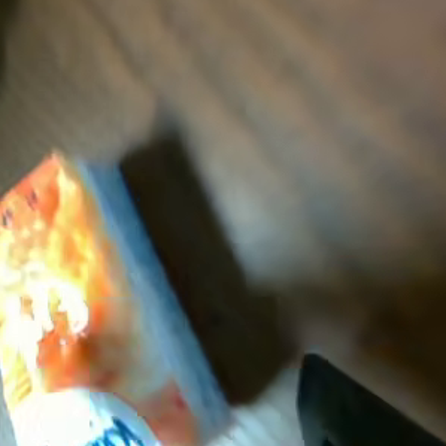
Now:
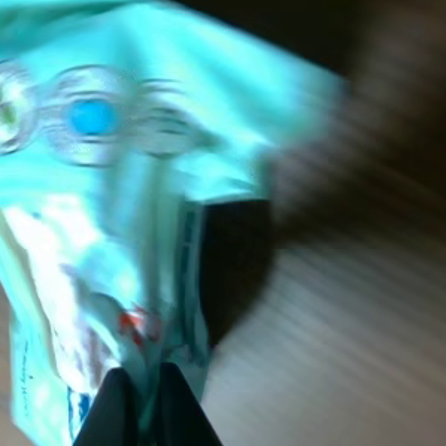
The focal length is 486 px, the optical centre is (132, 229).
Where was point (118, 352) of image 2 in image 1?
moved
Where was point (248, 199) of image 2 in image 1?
hidden
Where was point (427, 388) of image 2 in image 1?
out of view
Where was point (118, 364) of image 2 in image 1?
moved
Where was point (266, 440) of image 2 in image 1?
out of view
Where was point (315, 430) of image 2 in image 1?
out of view
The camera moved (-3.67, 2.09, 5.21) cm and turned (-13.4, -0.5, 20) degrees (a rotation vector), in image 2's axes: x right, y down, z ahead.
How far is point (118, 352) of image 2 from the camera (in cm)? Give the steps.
Match in image 1: it moved, so can't triangulate
Estimated depth ≈ 9.1 cm
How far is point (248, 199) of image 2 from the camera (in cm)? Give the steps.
Match in image 1: hidden, so can't triangulate
Estimated depth ≈ 10.0 cm
